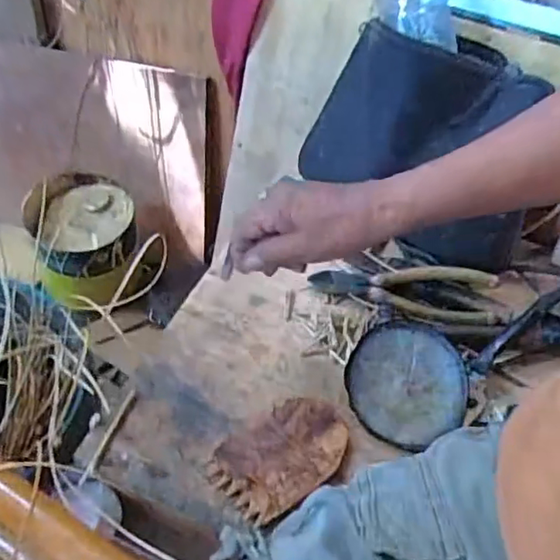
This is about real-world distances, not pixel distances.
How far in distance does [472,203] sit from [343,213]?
0.291 ft

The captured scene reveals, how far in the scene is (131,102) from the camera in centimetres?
92.2

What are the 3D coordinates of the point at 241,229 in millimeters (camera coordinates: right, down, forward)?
(-29, -38, 433)

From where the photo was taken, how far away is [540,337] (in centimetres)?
51.2

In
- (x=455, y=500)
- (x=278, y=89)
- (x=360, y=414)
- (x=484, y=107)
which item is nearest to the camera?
(x=455, y=500)

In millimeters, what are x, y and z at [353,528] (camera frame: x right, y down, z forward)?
(41, 140, 325)

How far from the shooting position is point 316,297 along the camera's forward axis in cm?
54.4

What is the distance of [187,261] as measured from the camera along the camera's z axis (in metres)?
1.030

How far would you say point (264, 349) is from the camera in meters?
0.510

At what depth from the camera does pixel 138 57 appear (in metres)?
0.935

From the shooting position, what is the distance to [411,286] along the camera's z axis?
1.767 feet

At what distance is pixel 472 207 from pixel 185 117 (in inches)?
23.67

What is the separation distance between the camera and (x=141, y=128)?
3.083ft

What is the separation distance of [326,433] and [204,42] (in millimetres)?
638

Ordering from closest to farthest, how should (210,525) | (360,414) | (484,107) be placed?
(210,525) < (360,414) < (484,107)

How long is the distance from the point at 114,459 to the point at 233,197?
0.410 metres

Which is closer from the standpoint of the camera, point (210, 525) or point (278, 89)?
point (210, 525)

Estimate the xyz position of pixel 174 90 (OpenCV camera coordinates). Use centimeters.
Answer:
(-16.1, -28.9, 87.9)

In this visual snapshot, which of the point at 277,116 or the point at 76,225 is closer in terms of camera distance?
the point at 277,116

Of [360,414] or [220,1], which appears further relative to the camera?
[220,1]

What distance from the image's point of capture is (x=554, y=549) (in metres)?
0.275

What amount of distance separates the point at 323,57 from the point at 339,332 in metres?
0.330

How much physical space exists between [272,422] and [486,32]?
1.467ft
